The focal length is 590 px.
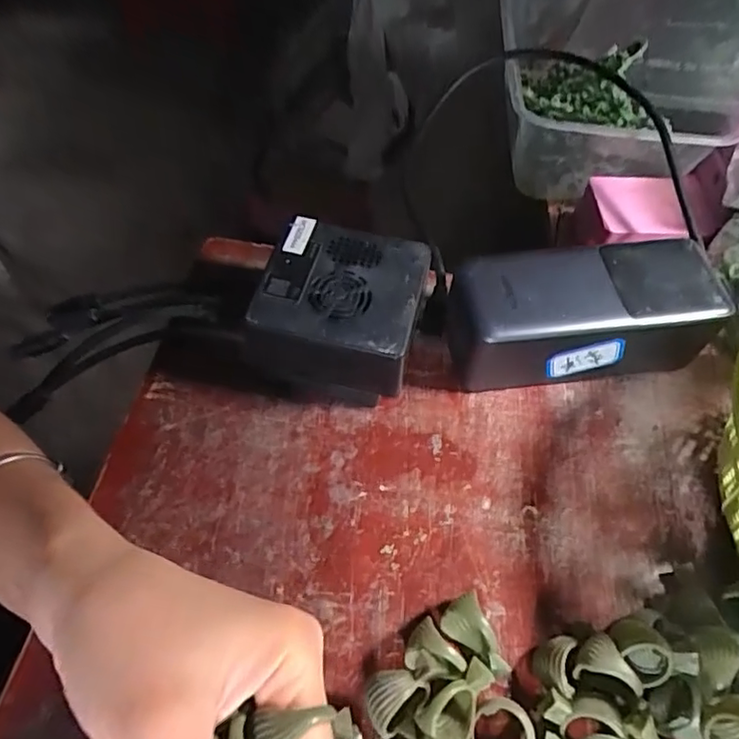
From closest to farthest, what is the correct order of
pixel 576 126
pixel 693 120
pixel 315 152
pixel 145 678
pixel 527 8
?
pixel 145 678, pixel 576 126, pixel 693 120, pixel 527 8, pixel 315 152

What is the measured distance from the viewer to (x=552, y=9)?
0.49m

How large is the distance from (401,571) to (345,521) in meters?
0.03

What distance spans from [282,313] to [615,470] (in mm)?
179

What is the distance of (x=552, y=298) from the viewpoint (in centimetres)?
28.3

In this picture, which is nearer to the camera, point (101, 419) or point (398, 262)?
point (398, 262)

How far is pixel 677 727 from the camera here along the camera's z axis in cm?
21.7

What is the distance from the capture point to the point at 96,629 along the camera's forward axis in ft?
0.53

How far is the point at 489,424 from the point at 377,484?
6.6 centimetres

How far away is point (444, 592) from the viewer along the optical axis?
258mm

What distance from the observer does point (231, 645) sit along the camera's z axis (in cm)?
17.0

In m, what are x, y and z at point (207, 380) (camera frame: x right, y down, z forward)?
(-0.086, 0.006, 0.312)

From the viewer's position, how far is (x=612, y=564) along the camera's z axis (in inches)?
10.43

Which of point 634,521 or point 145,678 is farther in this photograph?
point 634,521

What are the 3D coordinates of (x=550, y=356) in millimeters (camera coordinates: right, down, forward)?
(89, -6, 290)

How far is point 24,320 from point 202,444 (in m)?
1.10

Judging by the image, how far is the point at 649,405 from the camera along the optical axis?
31.1 cm

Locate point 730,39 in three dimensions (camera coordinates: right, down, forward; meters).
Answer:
(0.245, -0.224, 0.402)

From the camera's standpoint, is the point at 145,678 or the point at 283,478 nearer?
the point at 145,678

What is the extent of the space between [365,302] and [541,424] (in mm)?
111

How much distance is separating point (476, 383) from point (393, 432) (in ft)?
0.17

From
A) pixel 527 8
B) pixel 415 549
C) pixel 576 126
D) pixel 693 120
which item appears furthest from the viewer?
pixel 527 8

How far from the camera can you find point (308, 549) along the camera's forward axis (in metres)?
0.26
